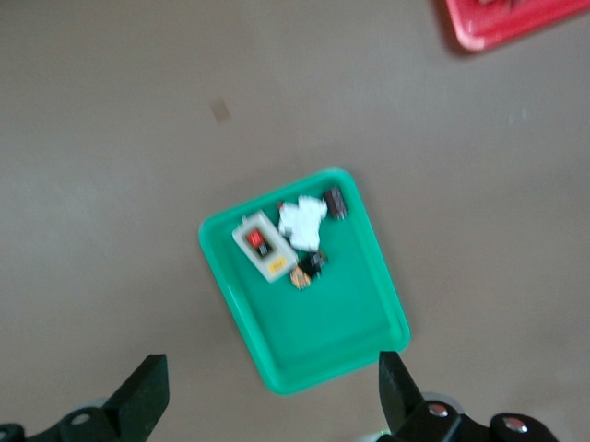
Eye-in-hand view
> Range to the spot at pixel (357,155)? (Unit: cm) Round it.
Around 58cm.
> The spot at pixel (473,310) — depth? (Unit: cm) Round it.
Around 62cm.
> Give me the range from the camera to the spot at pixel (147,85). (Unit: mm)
Around 554mm.
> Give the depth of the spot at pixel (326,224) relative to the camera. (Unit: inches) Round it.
Around 23in.
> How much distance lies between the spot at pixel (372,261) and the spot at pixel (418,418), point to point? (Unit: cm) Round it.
Around 51cm.
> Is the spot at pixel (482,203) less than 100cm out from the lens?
Yes.
